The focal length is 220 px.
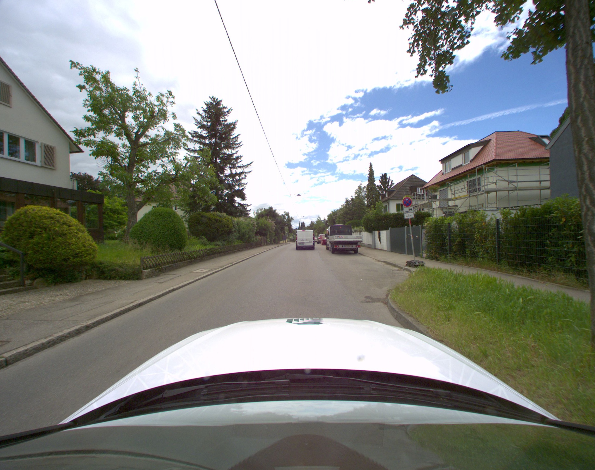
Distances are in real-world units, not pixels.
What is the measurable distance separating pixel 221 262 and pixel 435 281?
10.1 m

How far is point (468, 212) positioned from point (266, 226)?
2698 cm

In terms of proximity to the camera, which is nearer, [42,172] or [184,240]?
[184,240]

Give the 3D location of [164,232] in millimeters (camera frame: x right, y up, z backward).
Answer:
(-6591, 59, -10721)

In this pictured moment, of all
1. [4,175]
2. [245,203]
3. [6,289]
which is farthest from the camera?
[245,203]

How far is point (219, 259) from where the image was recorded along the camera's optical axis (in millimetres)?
13094

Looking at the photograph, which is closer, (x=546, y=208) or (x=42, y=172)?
(x=546, y=208)

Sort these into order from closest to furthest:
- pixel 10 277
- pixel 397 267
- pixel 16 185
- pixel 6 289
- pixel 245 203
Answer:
pixel 6 289, pixel 10 277, pixel 397 267, pixel 16 185, pixel 245 203

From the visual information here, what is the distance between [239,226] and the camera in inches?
887

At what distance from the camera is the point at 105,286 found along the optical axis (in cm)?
650

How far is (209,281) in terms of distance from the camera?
7548mm

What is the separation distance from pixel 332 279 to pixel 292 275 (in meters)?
1.57

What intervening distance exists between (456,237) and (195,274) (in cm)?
1051

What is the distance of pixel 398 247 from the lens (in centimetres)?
1448

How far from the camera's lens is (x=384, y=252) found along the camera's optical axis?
50.6 ft

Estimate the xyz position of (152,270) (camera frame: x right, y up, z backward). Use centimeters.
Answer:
(-564, -139, -842)

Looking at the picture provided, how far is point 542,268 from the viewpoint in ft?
19.0

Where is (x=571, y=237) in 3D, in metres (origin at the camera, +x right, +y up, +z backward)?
(6.40, -0.08, -5.29)

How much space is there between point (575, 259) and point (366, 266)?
5.93 meters

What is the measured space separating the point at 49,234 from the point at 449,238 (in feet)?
45.1

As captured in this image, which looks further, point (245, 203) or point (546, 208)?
point (245, 203)

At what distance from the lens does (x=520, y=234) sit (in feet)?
20.9

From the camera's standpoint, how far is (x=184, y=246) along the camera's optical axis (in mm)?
11997
